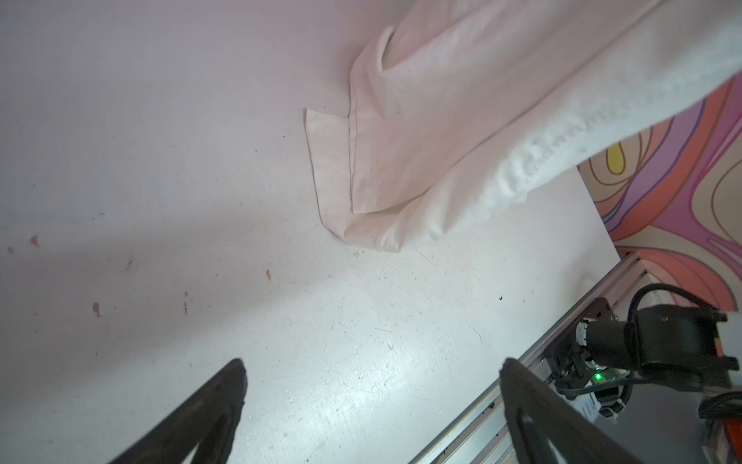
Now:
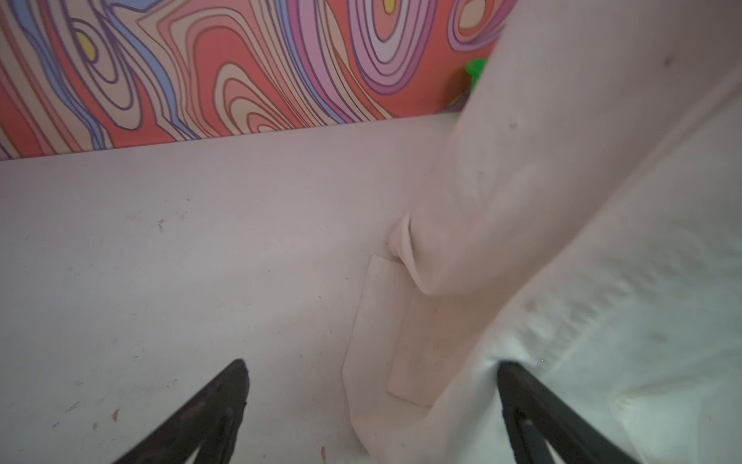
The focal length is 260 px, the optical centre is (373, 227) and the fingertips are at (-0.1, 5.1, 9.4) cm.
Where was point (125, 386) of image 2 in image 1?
[35, 215]
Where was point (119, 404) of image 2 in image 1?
[34, 231]
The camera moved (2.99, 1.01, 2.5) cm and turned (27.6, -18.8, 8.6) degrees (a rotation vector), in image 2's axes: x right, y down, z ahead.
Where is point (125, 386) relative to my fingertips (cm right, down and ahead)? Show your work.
Same point in image 1: (35, 215)
Lens distortion: small
Corrected for the turn = (35, 215) rotated by (-27.6, 18.8, -8.6) degrees = (185, 371)
Shift in x = 185 - 125 = 60 px
Pixels from centre = 185 - 373 = -188 px
Depth = (focal length * move right - pixels from centre * move ahead) / shift = (260 * 2.99 - (-188) * 2.5) / 60 = (777.4 - (-470)) / 60 = 1247.4 / 60 = 20.8 cm
Right of the camera ≈ -19.9 cm
Down from the camera ≈ 11.9 cm
Offset = (right, down, depth) - fingertips = (-19.9, 11.9, 20.8) - (-0.1, 5.1, 9.4) = (-19.8, 6.8, 11.4) cm
Between the fingers? no
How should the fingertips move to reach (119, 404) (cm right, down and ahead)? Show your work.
Same point in image 1: (34, 231)
Lens distortion: small
Corrected for the turn = (34, 231) rotated by (-27.6, 18.8, -8.6) degrees = (181, 387)
Shift in x = 181 - 119 = 62 px
Pixels from centre = 181 - 373 = -192 px
Depth = (focal length * move right - pixels from centre * move ahead) / shift = (260 * 2.99 - (-192) * 2.5) / 62 = (777.4 - (-480)) / 62 = 1257.4 / 62 = 20.3 cm
Right of the camera ≈ -19.9 cm
Down from the camera ≈ 12.9 cm
Offset = (right, down, depth) - fingertips = (-19.9, 12.9, 20.3) - (-0.1, 5.1, 9.4) = (-19.8, 7.8, 10.9) cm
Between the fingers? no
